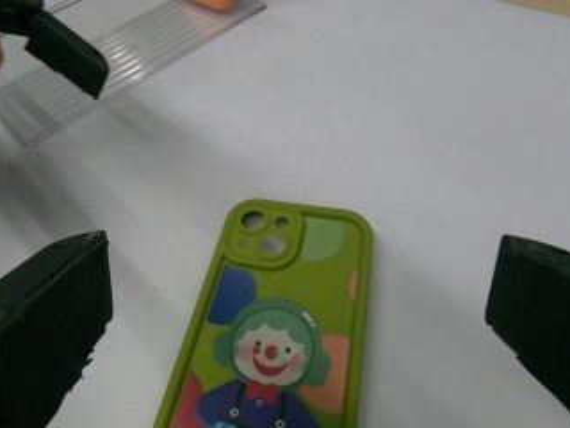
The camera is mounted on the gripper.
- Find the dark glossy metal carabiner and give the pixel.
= not visible
